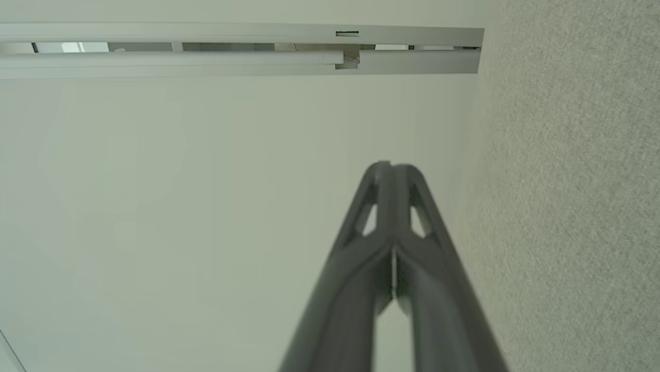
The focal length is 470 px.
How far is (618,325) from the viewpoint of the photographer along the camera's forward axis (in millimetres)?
206

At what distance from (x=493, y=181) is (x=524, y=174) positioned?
0.07 metres

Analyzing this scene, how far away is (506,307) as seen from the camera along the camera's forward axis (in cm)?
35.2

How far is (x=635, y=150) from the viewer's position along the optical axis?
0.602 ft

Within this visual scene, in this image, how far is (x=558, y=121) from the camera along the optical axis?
251 mm

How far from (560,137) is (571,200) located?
37 mm

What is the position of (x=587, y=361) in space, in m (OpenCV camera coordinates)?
(0.132, 0.090, 0.234)

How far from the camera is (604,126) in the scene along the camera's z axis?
205 mm

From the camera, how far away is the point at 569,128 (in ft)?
0.78

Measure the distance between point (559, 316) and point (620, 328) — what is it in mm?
60

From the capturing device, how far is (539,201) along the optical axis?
0.28 m

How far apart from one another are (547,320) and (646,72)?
0.17 metres

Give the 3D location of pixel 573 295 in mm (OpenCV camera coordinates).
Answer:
(131, 59, 244)

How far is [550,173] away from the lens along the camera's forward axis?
26.5cm

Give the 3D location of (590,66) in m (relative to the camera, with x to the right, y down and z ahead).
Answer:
(0.129, -0.059, 0.214)

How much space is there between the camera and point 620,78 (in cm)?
19.1
